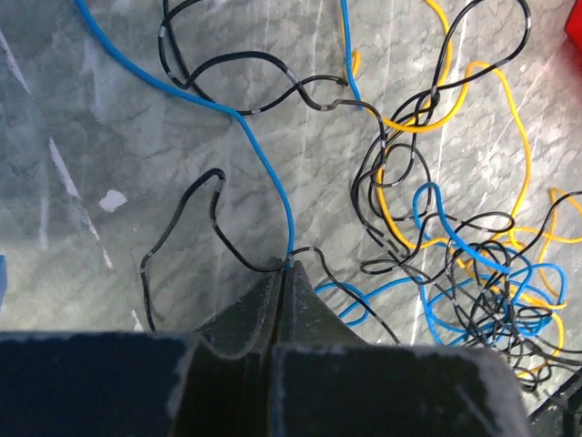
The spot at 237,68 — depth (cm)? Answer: 13.0 cm
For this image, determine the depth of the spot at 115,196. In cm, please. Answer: 12.2 cm
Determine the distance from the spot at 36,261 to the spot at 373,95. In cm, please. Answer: 13.1 cm
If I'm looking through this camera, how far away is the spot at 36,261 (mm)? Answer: 115 mm
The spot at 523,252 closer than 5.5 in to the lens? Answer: no
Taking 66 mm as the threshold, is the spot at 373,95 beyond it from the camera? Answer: yes
